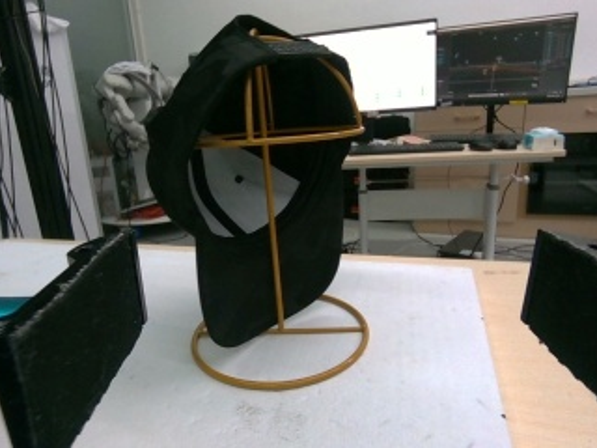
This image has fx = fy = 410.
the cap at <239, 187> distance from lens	40.2 centimeters
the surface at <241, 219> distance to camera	39.0 centimeters
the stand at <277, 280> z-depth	35.3 centimeters
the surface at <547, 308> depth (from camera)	8.8 centimeters
